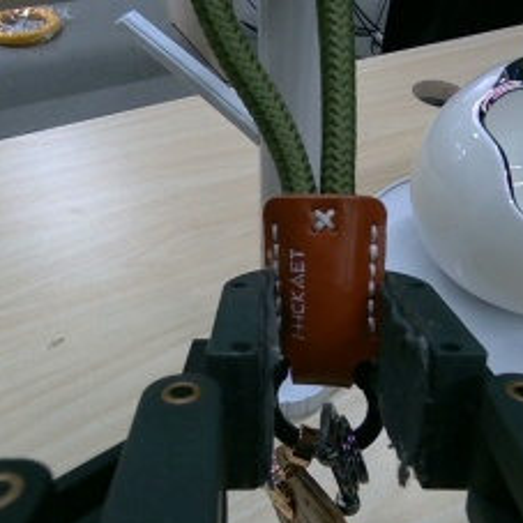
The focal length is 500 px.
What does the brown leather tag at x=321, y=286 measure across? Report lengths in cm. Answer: Edge to edge, the brown leather tag at x=321, y=286 spans 2.1 centimetres.
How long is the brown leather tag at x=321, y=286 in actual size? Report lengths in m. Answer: The longest side of the brown leather tag at x=321, y=286 is approximately 0.040 metres.
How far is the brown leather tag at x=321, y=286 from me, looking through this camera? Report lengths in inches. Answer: The brown leather tag at x=321, y=286 has a depth from the camera of 4.0 inches.
